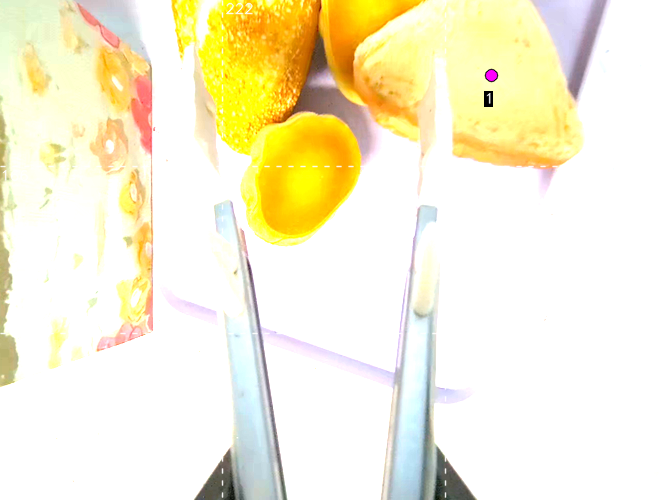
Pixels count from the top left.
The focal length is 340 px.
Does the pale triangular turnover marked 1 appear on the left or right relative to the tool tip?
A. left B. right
B
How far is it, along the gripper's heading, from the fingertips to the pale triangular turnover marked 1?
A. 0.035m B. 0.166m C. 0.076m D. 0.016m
B
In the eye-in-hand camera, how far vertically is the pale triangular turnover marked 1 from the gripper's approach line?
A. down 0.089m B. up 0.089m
B
